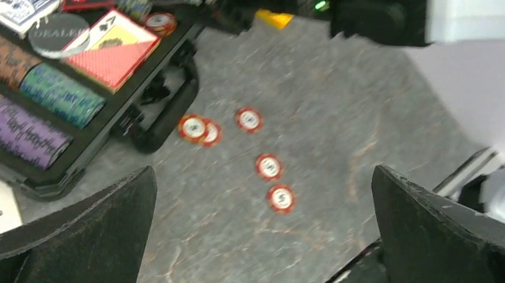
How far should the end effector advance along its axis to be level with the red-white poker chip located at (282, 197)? Approximately 163 millimeters.
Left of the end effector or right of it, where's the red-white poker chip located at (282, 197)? Hmm, right.
